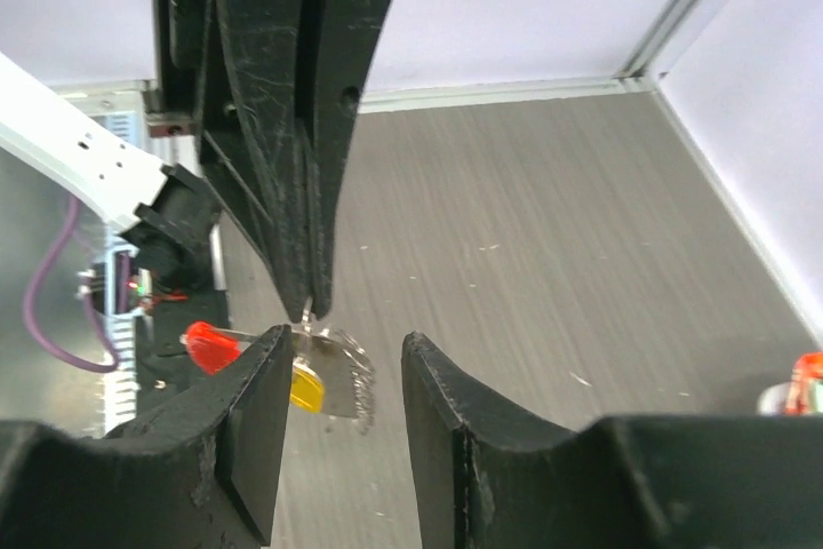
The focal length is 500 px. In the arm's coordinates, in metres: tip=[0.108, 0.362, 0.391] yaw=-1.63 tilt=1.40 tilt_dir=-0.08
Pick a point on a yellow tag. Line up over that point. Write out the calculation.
Yellow tag: at (305, 386)
Going straight down, the gripper lands at: (328, 402)
Gap right in the picture ≈ -0.009 m
Gap up in the picture ≈ 0.004 m
Picture right, in the arm's axes = (cos(yaw), sin(yaw)) = (cos(-1.63), sin(-1.63)) = (-0.059, -0.998)
Picture up, in the arm's axes = (-sin(yaw), cos(yaw)) = (0.998, -0.059)
Move = gap right × picture right + gap up × picture up = -0.009 × (-0.059, -0.998) + 0.004 × (0.998, -0.059) = (0.005, 0.009) m
Goal = tip + move = (0.108, 0.362) + (0.005, 0.009) = (0.113, 0.371) m
Length of the move = √(0.005² + 0.009²) = 0.010 m
Already lined up (within 0.02 m)? 0.010 < 0.02, so yes
